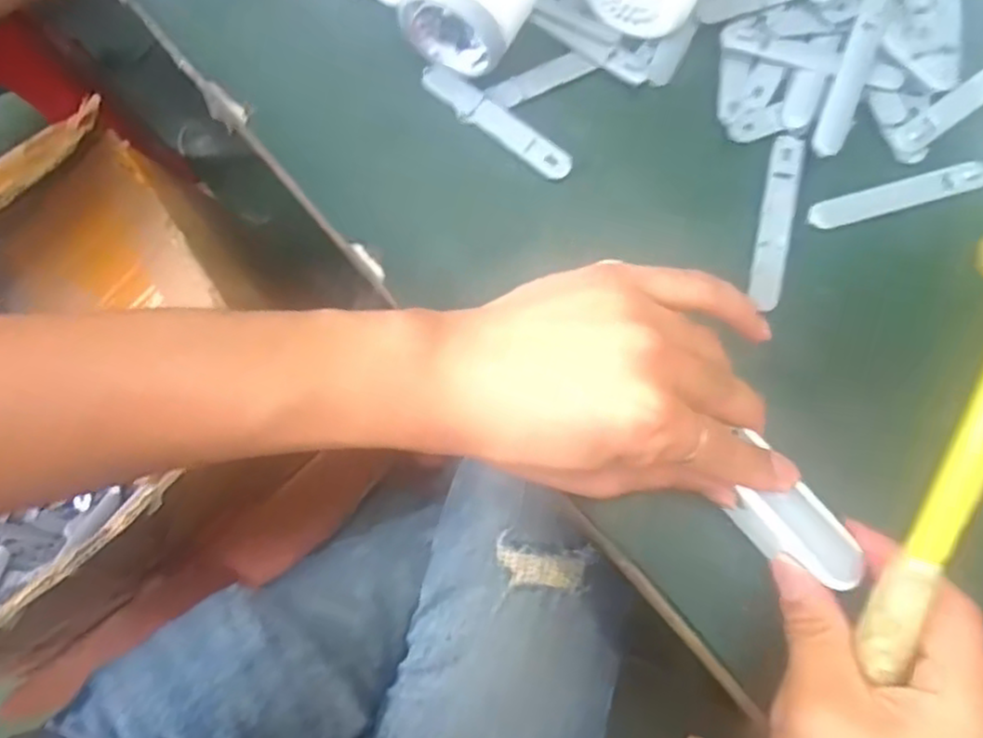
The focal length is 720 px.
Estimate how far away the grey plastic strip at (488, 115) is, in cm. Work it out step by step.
Edge pixels: (423, 71), (568, 175)
Real span ~ 9.5 cm
Span in pixels = sqrt((568 - 423)**2 + (175 - 71)**2) = 178 px
Depth = focal length * real span / span in pixels = 720 * 9.5 / 178 = 38.4 cm
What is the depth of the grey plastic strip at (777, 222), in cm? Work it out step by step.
Edge pixels: (790, 134), (760, 310)
Real span ~ 9.1 cm
Span in pixels = sqrt((790 - 760)**2 + (310 - 134)**2) = 179 px
Depth = focal length * real span / span in pixels = 720 * 9.1 / 179 = 36.6 cm
